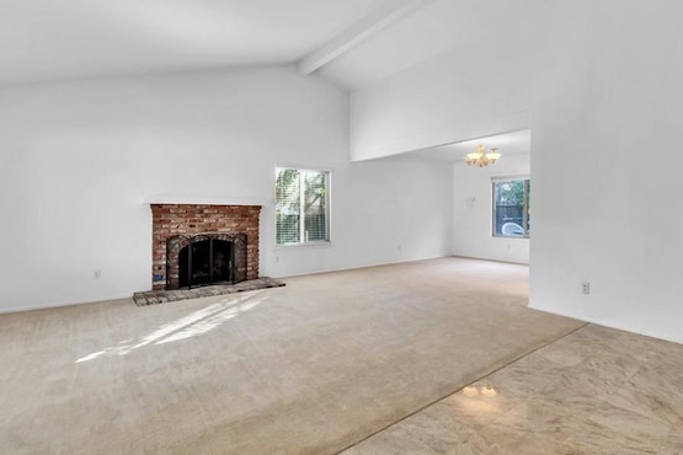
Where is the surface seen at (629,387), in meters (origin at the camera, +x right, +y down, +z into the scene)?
(1.99, 1.11, 2.56)

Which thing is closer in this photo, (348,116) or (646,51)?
(646,51)

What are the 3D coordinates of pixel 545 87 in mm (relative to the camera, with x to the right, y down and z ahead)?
(2439, -1674, 4277)

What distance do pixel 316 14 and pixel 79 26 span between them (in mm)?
2454

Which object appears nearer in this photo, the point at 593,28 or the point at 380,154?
the point at 593,28

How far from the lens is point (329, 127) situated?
284 inches

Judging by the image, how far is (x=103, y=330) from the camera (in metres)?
3.75

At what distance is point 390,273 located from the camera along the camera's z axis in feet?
23.0

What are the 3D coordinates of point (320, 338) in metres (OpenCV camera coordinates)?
(-0.20, 1.07, 3.50)

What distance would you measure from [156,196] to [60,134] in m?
1.35

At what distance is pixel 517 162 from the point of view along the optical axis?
8307mm

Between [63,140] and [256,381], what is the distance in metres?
4.20

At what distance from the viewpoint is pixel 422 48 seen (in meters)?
5.52

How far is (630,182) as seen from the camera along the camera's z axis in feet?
12.1

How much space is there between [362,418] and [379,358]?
89 centimetres

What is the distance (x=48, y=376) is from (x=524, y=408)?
3.35 m

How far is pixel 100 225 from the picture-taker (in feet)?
16.0

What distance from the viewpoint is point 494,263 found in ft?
27.3

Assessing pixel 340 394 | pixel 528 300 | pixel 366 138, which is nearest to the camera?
pixel 340 394

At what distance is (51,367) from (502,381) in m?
3.47

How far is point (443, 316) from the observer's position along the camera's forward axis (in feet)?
13.8

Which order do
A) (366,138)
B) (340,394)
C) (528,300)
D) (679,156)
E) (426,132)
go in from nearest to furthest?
1. (340,394)
2. (679,156)
3. (528,300)
4. (426,132)
5. (366,138)

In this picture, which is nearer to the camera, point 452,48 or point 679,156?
point 679,156
